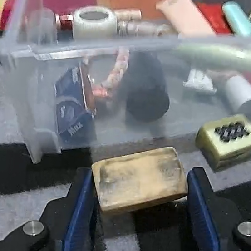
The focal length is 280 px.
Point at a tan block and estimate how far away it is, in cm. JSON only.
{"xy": [140, 178], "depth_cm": 11.7}
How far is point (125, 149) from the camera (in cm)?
16.5
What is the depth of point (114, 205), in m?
0.110
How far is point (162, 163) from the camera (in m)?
0.121
